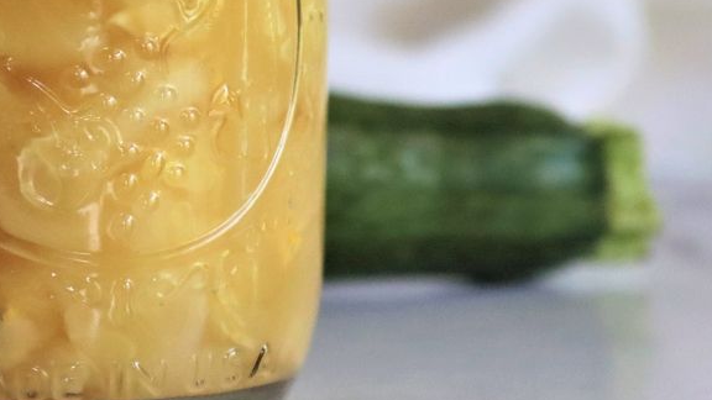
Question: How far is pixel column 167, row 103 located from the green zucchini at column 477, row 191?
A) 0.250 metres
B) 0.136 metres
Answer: B)

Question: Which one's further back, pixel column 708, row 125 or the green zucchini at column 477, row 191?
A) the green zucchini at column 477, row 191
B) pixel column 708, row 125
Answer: B)

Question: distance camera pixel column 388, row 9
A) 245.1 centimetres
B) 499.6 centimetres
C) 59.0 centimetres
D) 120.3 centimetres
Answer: C)

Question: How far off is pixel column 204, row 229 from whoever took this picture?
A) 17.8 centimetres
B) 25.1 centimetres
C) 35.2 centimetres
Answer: C)

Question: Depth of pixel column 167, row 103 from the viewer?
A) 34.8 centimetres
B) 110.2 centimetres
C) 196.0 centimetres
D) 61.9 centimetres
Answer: A)

